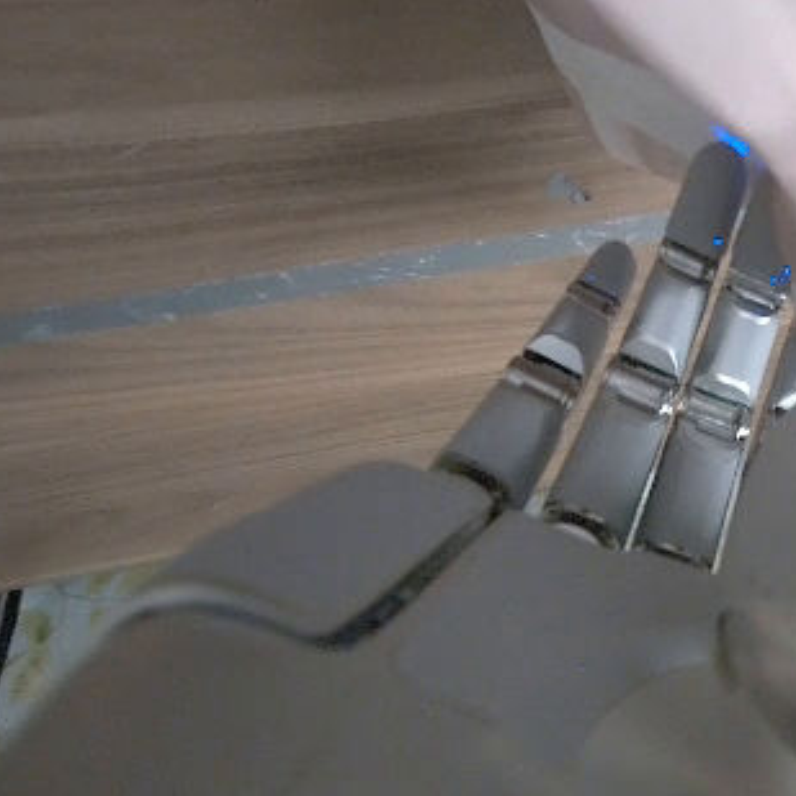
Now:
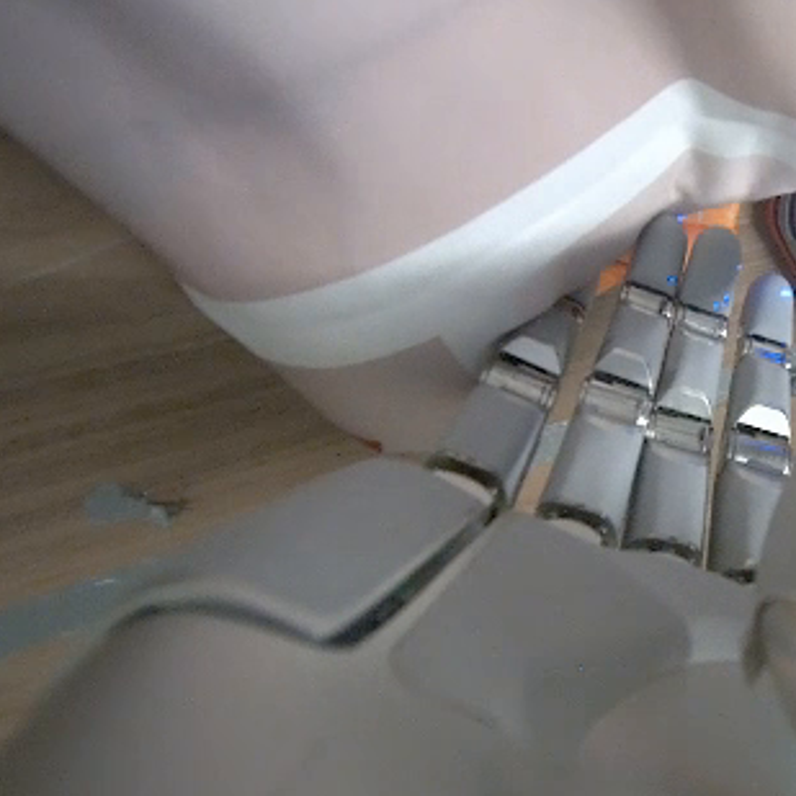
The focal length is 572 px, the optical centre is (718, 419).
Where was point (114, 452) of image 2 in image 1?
[572, 151]
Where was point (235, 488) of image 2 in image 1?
[617, 191]
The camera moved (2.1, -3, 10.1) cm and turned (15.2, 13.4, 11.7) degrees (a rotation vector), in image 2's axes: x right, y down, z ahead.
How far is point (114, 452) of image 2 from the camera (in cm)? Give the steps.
In image 1: (572, 151)
Lens distortion: small, but non-square pixels can throw off triangulation
Estimated depth ≈ 15.5 cm
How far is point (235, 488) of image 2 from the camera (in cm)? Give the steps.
In image 1: (617, 191)
Lens distortion: small, but non-square pixels can throw off triangulation
Estimated depth ≈ 17.8 cm
